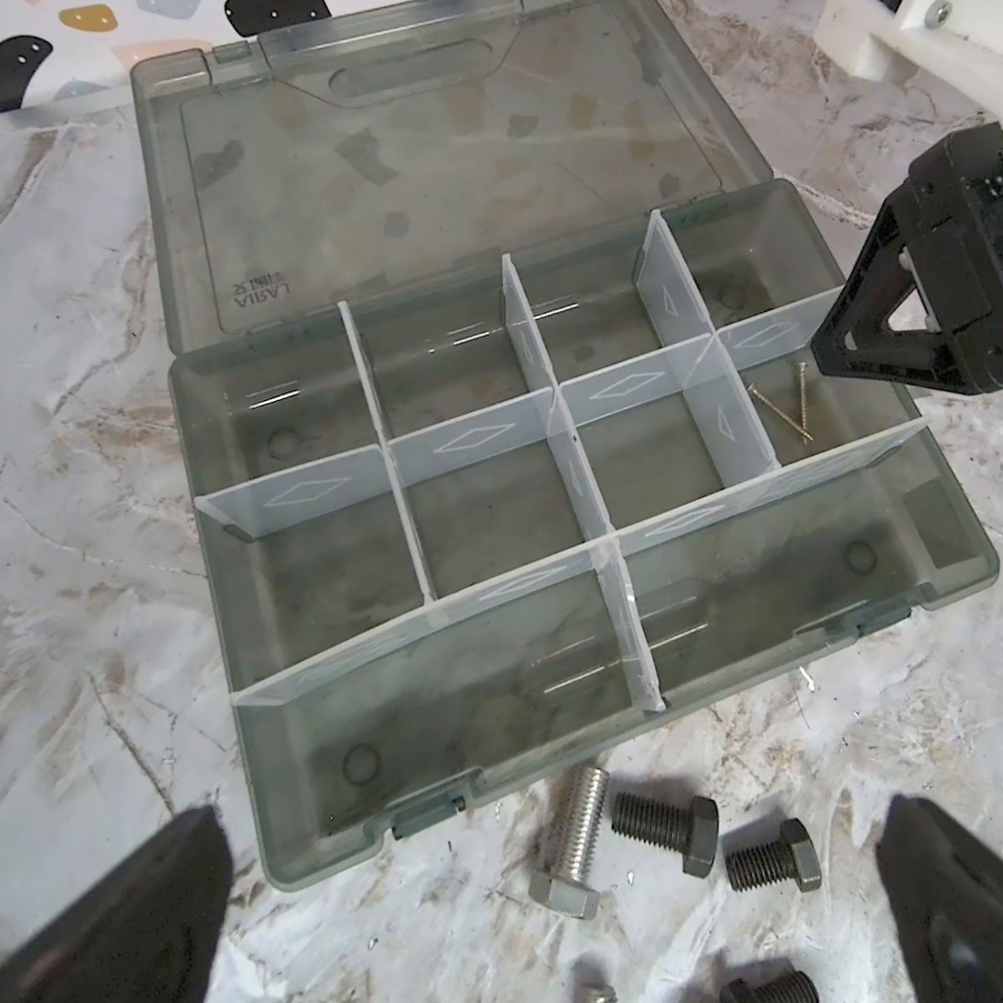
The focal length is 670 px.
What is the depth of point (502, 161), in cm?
37.9
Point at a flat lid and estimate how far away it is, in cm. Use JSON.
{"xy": [444, 152], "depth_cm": 37.8}
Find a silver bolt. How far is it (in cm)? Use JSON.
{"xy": [572, 836], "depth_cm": 26.6}
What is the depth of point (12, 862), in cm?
26.0
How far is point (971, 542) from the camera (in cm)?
28.0
